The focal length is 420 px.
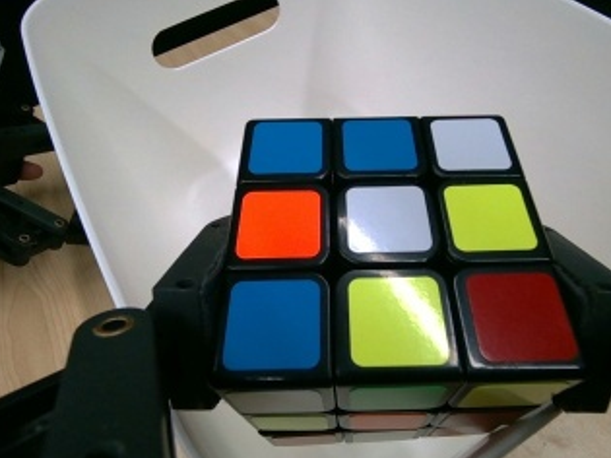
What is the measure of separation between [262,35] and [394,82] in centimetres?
9.1

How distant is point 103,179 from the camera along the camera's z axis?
181 mm

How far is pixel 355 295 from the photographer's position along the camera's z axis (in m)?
0.072

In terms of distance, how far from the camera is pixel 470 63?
0.207 metres

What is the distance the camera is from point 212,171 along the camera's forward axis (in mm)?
321

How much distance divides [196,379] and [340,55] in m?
0.264

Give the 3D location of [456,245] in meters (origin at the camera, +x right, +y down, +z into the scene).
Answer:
(0.028, 0.003, 0.076)

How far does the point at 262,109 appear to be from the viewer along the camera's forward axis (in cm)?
31.3

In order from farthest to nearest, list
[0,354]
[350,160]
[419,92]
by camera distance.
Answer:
[0,354] > [419,92] > [350,160]

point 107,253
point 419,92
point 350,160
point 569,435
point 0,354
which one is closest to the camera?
point 350,160

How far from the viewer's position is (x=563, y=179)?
7.42 inches

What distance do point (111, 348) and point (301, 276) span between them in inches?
1.23

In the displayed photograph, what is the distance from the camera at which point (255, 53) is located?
0.281 metres

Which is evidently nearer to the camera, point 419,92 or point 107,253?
point 107,253

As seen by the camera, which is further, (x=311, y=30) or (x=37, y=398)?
(x=311, y=30)

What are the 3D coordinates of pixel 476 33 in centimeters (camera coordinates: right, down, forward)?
(8.2, -9.4, 19.5)

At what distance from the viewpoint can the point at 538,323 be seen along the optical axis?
0.219ft

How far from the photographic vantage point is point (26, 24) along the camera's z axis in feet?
0.626

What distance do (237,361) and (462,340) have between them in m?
0.037

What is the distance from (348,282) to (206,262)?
2.7 centimetres

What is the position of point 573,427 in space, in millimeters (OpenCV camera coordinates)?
(133, 99, 198)

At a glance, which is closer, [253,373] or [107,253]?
[253,373]
